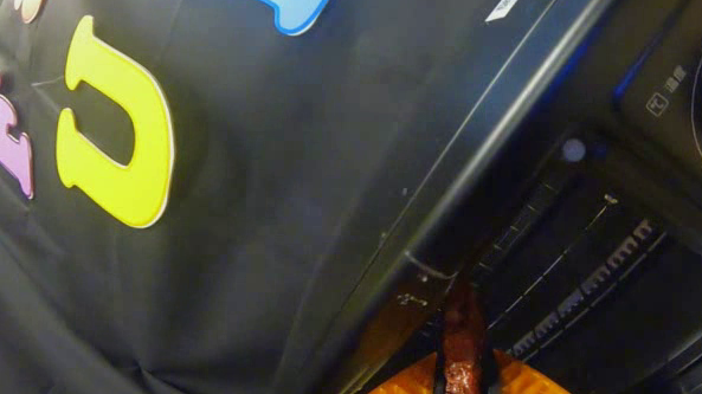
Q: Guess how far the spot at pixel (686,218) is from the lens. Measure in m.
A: 0.075 m
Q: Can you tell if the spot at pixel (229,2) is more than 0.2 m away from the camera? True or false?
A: True
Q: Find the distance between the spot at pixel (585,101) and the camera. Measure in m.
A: 0.058 m
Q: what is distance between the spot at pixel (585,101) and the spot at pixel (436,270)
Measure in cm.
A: 5.2 cm
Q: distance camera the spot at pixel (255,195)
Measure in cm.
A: 51.5 cm
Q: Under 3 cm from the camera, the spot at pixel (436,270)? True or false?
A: False
